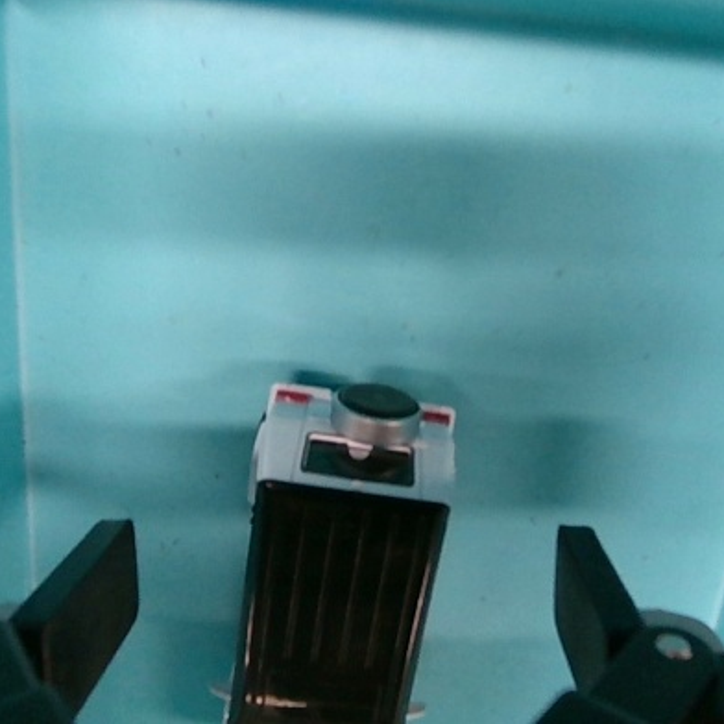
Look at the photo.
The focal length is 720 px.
**Question:** I'm wondering how far the round grey knob at (372, 414) is from the cyan plastic bin at (577, 141). Round it.
**Answer:** 9 cm

**Question:** 1 cm of clearance, enough for the round grey knob at (372, 414)? (yes/no)
**Answer:** No

**Question:** How far from the camera would you say the round grey knob at (372, 414) is? Round it.
**Answer:** 17 cm

**Question:** Tell me the distance between the camera and the cyan plastic bin. Round it.
**Answer:** 19 cm

